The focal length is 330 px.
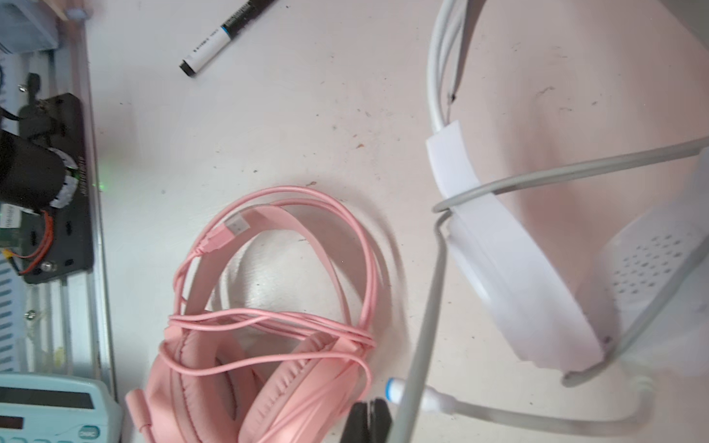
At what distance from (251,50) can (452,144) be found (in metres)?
0.321

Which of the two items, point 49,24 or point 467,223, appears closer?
point 467,223

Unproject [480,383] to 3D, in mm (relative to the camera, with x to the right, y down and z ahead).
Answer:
(115, 139, 289)

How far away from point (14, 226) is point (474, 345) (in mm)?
493

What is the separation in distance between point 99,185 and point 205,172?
0.405 feet

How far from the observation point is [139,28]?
1.385 ft

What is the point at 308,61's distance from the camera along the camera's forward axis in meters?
0.382

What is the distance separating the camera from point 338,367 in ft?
0.779

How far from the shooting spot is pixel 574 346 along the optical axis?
5.21 inches

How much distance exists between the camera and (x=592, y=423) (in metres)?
0.271

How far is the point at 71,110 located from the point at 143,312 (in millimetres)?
240

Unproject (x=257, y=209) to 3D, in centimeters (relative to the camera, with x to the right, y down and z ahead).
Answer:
(-8.7, -1.0, 30.4)

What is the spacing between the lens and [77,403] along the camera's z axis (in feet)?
0.982

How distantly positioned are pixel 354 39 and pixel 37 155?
345 millimetres

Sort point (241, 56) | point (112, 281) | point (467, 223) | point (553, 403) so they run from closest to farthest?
point (467, 223), point (553, 403), point (112, 281), point (241, 56)

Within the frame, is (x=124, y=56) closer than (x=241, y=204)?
No

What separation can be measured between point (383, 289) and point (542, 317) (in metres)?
0.194

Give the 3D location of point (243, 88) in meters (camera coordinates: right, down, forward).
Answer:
(-0.125, -0.142, 0.385)

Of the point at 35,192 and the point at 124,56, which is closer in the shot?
the point at 35,192

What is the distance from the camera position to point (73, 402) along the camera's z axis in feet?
0.983

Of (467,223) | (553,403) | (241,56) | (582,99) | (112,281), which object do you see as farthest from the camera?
(241,56)

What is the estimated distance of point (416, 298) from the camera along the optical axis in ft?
1.025

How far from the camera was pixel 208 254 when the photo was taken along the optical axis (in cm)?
29.5
